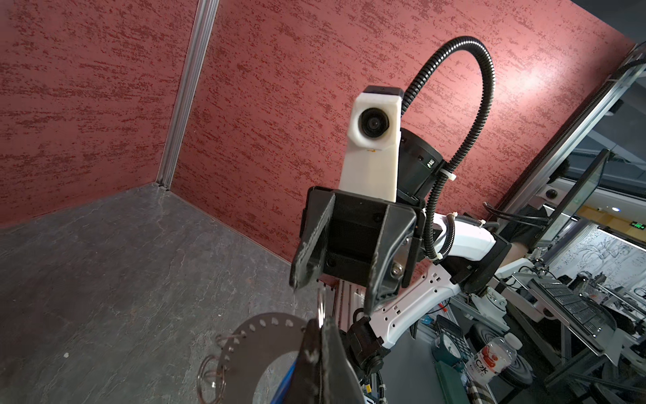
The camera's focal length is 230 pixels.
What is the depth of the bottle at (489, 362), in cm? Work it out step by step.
Physical span ≈ 18.2 cm
Endpoints: (471, 379), (517, 338)
Apparent span = √((517 - 471)² + (379 - 338)²) = 62 px
Depth = focal length × physical span / apparent span = 230 × 18.2 / 62 = 67.5 cm
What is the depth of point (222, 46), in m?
0.68
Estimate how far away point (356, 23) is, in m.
0.61
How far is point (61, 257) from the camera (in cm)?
45.2
